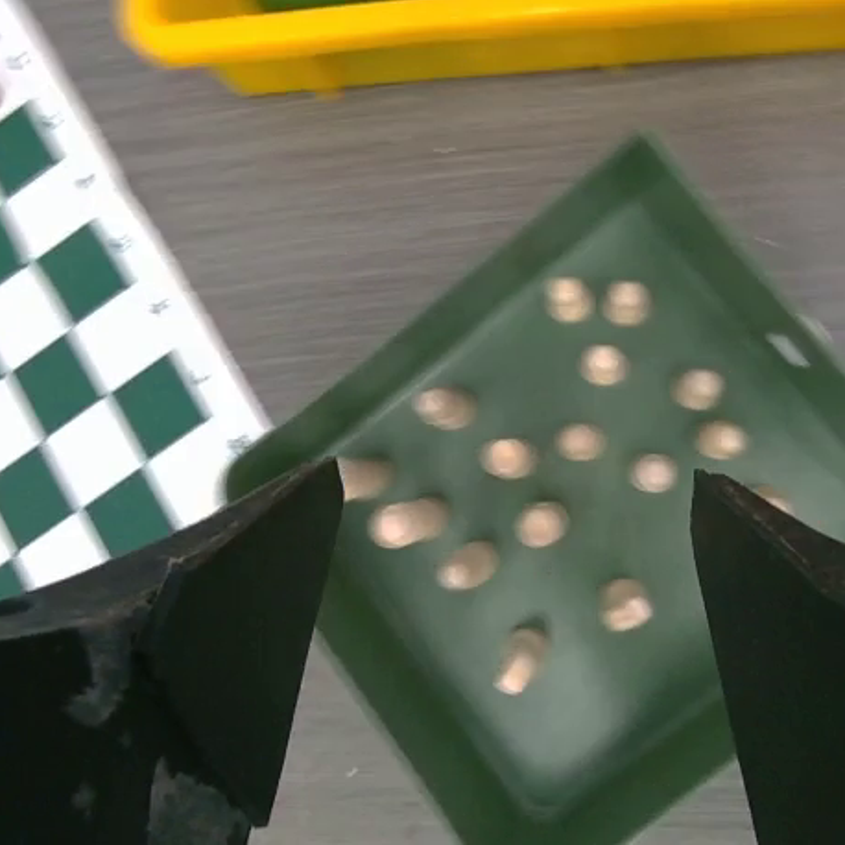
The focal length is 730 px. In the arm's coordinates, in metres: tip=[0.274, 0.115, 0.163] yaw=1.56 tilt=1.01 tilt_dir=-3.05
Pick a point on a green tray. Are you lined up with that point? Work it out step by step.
Green tray: pixel (572, 761)
Where the gripper would land if it went straight down: (573, 490)
Offset right in the image ≈ 0.000 m
Offset up in the image ≈ -0.107 m
Image right, in the arm's axes = (cos(yaw), sin(yaw)) = (cos(1.56), sin(1.56)) = (0.011, 1.000)
Image up, in the arm's axes = (-sin(yaw), cos(yaw)) = (-1.000, 0.011)
Move = offset right · image right + offset up · image up = 0.000 · (0.011, 1.000) + (-0.107) · (-1.000, 0.011) = (0.107, -0.001) m
New position = tip + move = (0.274, 0.115) + (0.107, -0.001) = (0.381, 0.114) m
Length of the move = √(0.107² + (-0.001)²) = 0.107 m
Lined up (within 0.02 m)? 0.107 ≥ 0.02, so no
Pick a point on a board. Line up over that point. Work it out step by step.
Board: pixel (93, 406)
Where the gripper would land if it went straight down: (573, 490)
Offset right in the image ≈ -0.215 m
Offset up in the image ≈ 0.037 m
Image right, in the arm's axes = (cos(yaw), sin(yaw)) = (cos(1.56), sin(1.56)) = (0.011, 1.000)
Image up, in the arm's axes = (-sin(yaw), cos(yaw)) = (-1.000, 0.011)
Move = offset right · image right + offset up · image up = -0.215 · (0.011, 1.000) + 0.037 · (-1.000, 0.011) = (-0.039, -0.215) m
New position = tip + move = (0.274, 0.115) + (-0.039, -0.215) = (0.235, -0.100) m
Length of the move = √((-0.039)² + (-0.215)²) = 0.219 m
Lined up before the move (within 0.02 m)? 0.219 ≥ 0.02, so no
